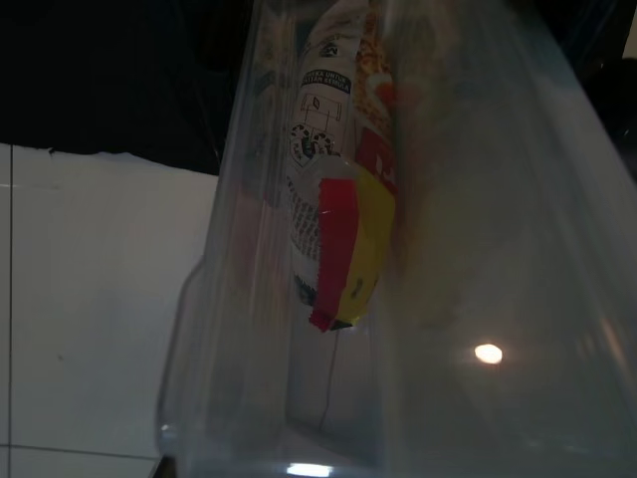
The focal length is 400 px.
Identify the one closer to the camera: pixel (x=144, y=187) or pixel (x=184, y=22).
Pixel (x=184, y=22).
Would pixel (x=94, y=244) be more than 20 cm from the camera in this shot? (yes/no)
Yes.
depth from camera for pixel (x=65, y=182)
38.5 cm.
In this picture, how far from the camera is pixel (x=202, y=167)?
37.9 cm.
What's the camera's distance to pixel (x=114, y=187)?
38.9 cm.
